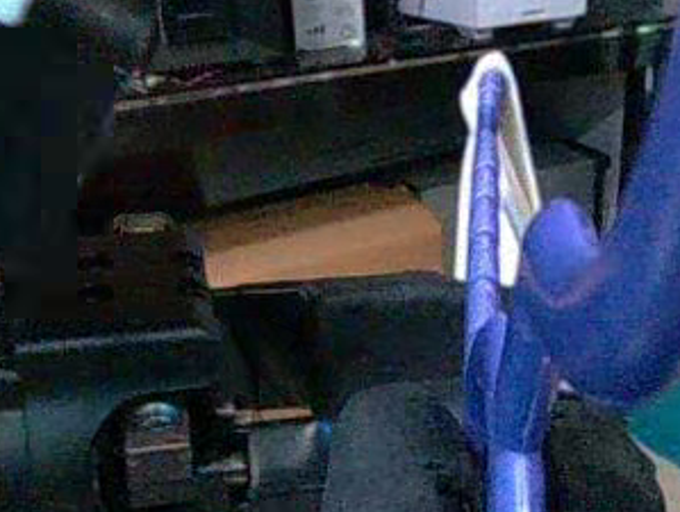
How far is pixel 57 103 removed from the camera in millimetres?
118

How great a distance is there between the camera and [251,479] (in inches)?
6.05

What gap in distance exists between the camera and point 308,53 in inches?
49.88

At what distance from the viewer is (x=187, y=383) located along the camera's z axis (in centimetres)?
14.4

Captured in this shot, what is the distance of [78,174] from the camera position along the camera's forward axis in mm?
124

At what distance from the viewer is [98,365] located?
0.466 ft

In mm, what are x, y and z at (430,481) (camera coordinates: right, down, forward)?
(8, 19, 77)

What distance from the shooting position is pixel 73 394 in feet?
0.460

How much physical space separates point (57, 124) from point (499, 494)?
7.6 cm

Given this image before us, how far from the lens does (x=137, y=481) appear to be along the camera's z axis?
14.1 cm

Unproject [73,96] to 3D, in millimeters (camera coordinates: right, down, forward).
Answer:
(-33, -20, 118)

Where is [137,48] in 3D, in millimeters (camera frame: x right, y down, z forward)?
(-25, -26, 120)

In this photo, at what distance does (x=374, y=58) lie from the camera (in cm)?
122.9
